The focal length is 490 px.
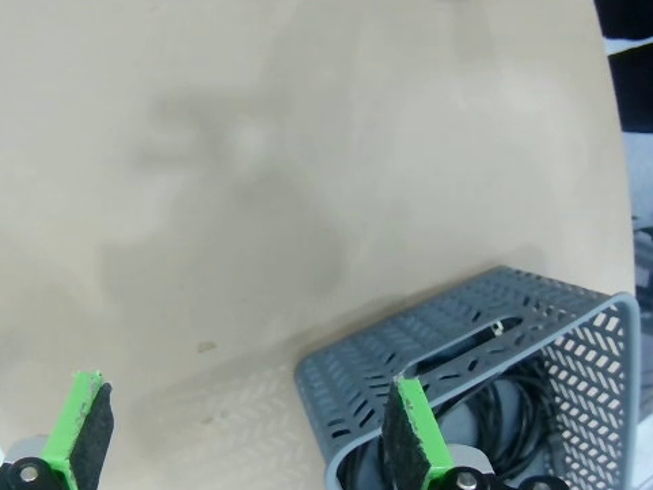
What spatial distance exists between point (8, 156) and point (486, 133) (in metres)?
0.337

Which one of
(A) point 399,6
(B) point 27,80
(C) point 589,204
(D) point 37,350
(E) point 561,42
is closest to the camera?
(B) point 27,80

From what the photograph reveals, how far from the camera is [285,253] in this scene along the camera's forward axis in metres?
0.328

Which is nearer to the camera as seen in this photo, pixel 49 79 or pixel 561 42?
pixel 49 79

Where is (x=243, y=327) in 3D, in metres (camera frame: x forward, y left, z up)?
(0.329, 0.056, -0.056)

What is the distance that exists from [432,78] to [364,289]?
0.159 metres

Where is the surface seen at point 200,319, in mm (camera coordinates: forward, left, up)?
(321, 84, -50)

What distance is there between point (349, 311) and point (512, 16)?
0.857 ft

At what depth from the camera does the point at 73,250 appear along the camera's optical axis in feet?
0.957

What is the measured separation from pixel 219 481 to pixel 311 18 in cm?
34.4

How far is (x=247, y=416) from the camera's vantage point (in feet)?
1.117

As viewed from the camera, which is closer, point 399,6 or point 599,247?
point 399,6

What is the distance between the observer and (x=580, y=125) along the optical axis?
37.4 centimetres

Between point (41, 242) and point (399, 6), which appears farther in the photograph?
point (399, 6)

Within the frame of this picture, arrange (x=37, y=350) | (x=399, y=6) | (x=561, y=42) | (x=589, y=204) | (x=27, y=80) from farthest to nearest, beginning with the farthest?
(x=589, y=204), (x=561, y=42), (x=399, y=6), (x=37, y=350), (x=27, y=80)

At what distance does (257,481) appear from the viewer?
1.154ft

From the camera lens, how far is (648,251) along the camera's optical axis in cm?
127.9

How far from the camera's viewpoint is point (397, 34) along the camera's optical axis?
322 mm

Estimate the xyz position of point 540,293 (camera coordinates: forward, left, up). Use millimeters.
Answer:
(308, -144, -32)

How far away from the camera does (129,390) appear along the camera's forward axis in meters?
0.316

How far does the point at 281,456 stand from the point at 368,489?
3.48 inches

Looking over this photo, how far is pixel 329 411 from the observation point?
0.268 meters

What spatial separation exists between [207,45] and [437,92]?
0.163 metres
